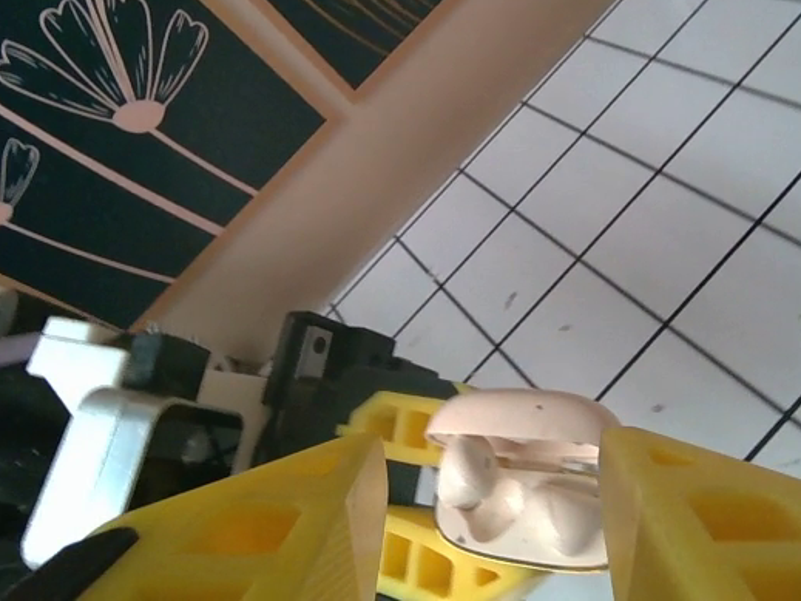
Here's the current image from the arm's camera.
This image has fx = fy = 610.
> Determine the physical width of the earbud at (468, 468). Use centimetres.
about 1.4 cm
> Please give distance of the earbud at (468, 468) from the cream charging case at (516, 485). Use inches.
about 0.6 in
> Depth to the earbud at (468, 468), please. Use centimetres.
about 14.3 cm
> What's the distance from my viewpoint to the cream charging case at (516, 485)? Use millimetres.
about 149 mm
